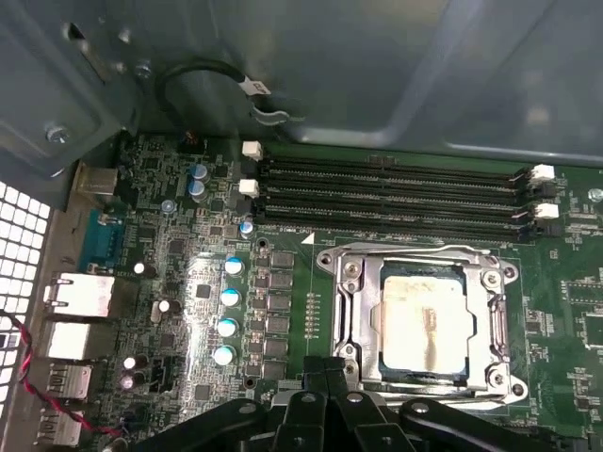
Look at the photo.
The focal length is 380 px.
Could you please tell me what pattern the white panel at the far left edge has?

A grid of square holes

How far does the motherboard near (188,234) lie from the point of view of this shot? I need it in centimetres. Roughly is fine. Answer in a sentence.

I'd say 19 cm.

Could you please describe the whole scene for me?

The photo looks into a grey metal computer case with a green circuit board inside. A processor sits in a metal-framed socket, with long black memory slots above it and small components and ports to the left. Part of a black gripper is visible at the bottom edge.

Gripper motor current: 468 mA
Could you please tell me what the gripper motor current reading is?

The gripper motor current reading is 468 mA.

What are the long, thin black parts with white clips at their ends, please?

They are memory slots for RAM modules.

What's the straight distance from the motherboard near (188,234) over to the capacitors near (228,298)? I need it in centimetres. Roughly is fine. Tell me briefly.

Best guess: 4 cm.

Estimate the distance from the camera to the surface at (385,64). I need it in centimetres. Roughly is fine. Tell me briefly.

15 cm.

